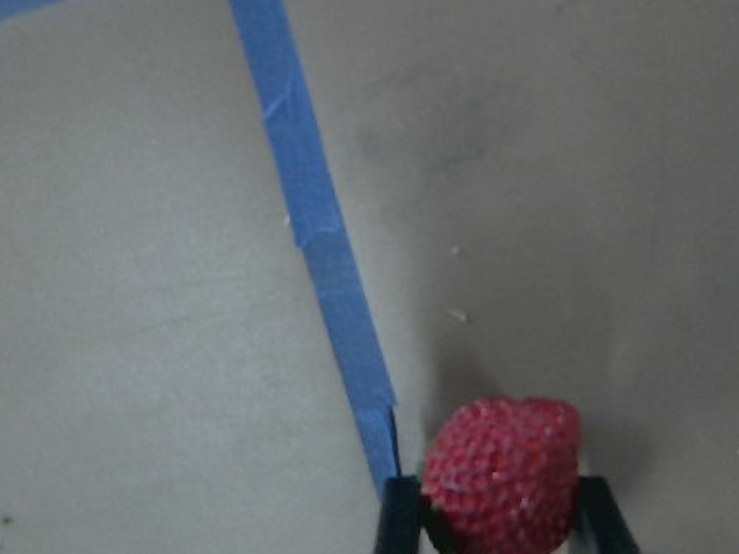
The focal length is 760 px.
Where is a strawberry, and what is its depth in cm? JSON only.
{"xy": [497, 482], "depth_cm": 13.8}
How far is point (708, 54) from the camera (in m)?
0.141
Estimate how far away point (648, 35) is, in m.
0.141
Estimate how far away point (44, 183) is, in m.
0.157
